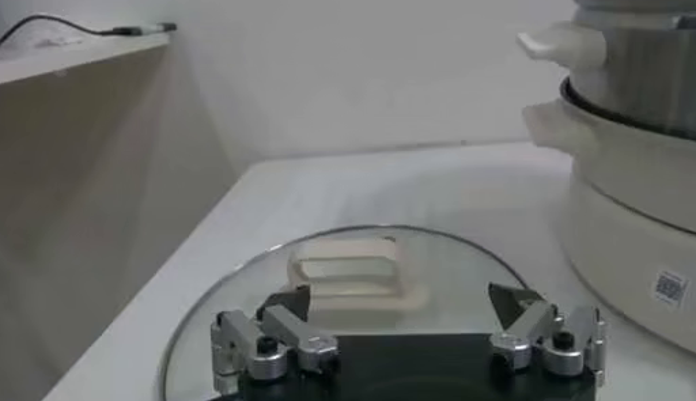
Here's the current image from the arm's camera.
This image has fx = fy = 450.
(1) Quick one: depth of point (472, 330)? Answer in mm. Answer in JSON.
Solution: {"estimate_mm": 328}
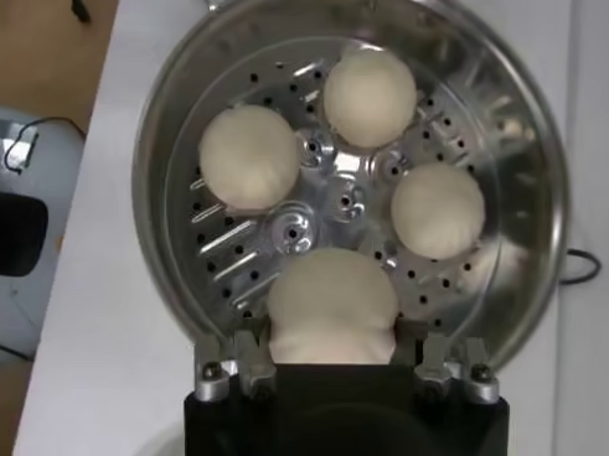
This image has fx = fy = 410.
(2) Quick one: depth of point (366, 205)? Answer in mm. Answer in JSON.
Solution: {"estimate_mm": 329}
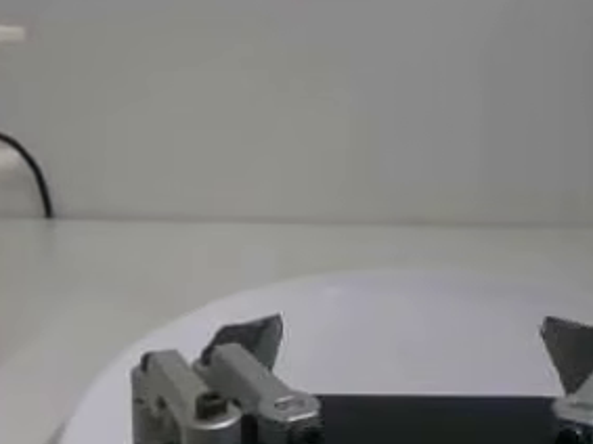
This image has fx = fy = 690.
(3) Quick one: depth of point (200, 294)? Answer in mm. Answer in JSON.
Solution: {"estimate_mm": 518}
